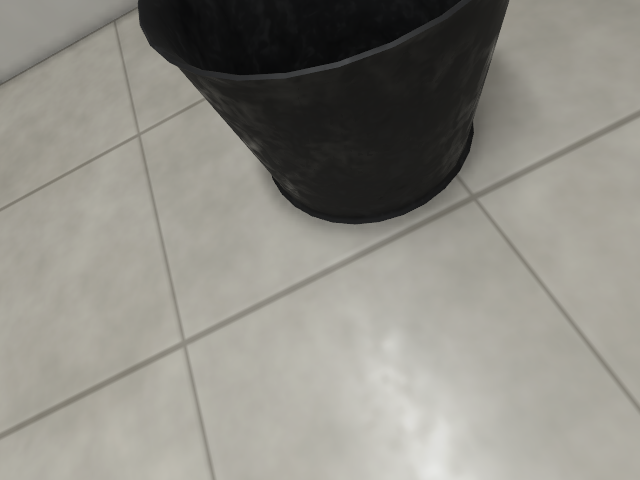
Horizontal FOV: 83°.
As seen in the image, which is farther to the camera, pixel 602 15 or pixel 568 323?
pixel 602 15

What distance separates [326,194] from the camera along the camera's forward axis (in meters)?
0.61

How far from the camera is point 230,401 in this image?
616 mm

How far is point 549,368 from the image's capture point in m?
0.52

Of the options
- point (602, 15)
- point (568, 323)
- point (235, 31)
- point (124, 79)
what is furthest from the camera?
point (124, 79)

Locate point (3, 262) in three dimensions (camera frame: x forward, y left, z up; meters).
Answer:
(0.901, 0.789, -0.056)

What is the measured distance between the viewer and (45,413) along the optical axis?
699 millimetres

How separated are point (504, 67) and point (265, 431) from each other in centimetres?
83.2

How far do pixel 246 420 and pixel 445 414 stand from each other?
1.034 ft

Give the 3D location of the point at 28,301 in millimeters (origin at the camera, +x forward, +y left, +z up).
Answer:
(827, 667, -141)

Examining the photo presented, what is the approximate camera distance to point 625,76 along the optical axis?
0.67 meters

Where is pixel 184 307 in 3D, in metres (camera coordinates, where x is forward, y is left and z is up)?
(0.714, 0.268, -0.133)

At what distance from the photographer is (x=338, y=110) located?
1.315 feet

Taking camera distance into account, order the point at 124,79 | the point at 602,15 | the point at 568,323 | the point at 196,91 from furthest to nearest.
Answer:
1. the point at 124,79
2. the point at 196,91
3. the point at 602,15
4. the point at 568,323

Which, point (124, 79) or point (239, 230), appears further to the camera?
point (124, 79)

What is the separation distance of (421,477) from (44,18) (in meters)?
1.62

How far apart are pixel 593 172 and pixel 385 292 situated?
0.41 metres

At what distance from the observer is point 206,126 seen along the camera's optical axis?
0.91 metres

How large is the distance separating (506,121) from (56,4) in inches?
54.73

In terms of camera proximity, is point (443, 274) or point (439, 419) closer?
point (439, 419)

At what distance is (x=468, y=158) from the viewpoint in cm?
68.6

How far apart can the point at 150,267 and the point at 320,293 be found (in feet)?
1.27

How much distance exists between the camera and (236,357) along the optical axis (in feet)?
2.12
